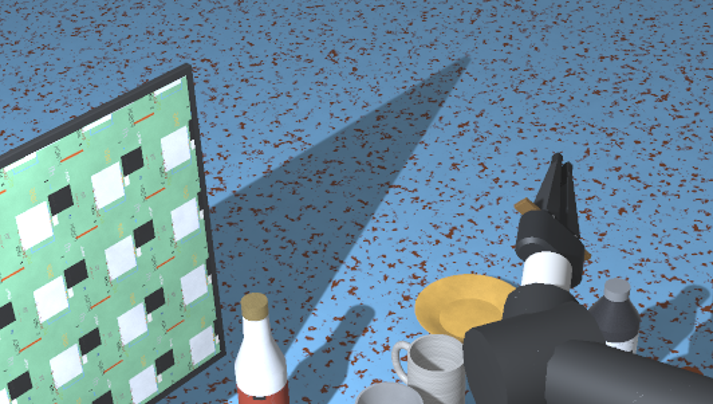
Let me know the depth of the plate seen at 461,304. (in centimeters) Tell me briefly.
Answer: Around 168 cm.
what's the real distance the mug seen at 430,384 to the bottle seen at 263,388
(in centimeters) Tell me briefly.
Answer: I'd say 21 cm.
Okay, point 408,376 versus point 26,384: which one's closer to the camera? Tell me briefly.
Answer: I'd say point 26,384.
camera to the bottle seen at 263,388 distance pls
(in centimeters) Tell me briefly.
Answer: Around 137 cm.
Please estimate how far the plate seen at 461,304 lies from point 610,392. (in centimeters) Tell me briefly.
Answer: Close to 64 cm.
Tell me the distance between point 85,204 and point 408,376. (in centimeters) Tell me briefly.
Answer: roughly 50 cm
Figure out whether the mug seen at 430,384 or point 189,39 is nearer the camera. Tell me briefly.
Answer: I'd say the mug seen at 430,384.
Point 26,384 from point 189,39, distance (centimeters)? Tell me briefly.
Answer: It comes to 130 cm.
